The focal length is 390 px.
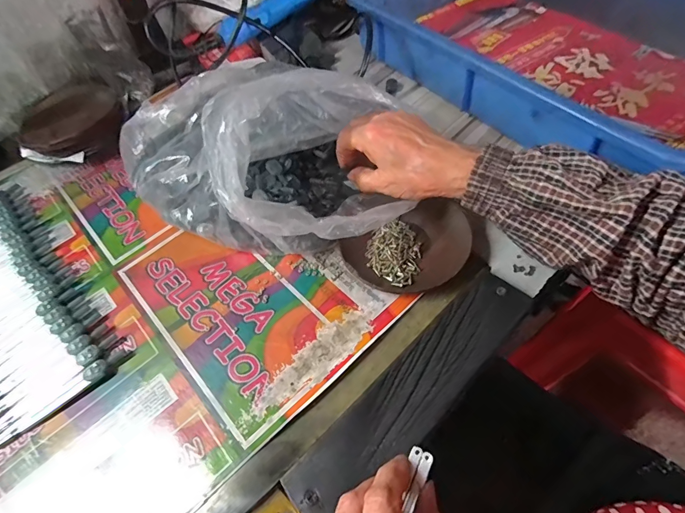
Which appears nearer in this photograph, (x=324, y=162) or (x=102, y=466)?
(x=102, y=466)

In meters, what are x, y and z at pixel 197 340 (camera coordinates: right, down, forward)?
(-0.122, 0.071, 0.329)

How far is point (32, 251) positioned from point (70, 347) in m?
0.134

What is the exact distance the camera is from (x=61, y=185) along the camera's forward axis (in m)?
0.453

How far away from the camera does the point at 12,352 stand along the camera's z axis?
1.085 feet

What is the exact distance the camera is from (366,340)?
1.032ft

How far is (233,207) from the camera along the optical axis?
11.64 inches

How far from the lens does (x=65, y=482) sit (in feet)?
0.890

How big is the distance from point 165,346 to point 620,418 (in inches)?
39.18

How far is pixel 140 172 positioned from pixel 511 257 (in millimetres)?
374

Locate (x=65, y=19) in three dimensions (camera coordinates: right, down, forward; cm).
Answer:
(-35.6, -30.4, 50.2)

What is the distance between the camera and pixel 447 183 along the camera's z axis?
0.314 meters

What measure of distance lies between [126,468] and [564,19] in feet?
2.408

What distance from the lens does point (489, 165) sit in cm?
29.9

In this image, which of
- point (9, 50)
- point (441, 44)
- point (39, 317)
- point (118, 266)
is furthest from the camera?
point (9, 50)

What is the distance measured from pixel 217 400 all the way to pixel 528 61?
21.15 inches

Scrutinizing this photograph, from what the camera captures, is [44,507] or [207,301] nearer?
[44,507]

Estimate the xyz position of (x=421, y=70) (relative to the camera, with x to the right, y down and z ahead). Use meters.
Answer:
(0.098, -0.231, 0.485)

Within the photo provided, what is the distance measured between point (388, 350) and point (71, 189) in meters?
0.399

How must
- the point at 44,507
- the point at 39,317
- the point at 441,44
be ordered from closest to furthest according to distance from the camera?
the point at 44,507, the point at 39,317, the point at 441,44

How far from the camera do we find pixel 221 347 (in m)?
0.323

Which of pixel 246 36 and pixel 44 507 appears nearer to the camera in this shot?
pixel 44 507

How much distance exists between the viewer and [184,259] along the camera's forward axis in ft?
1.233
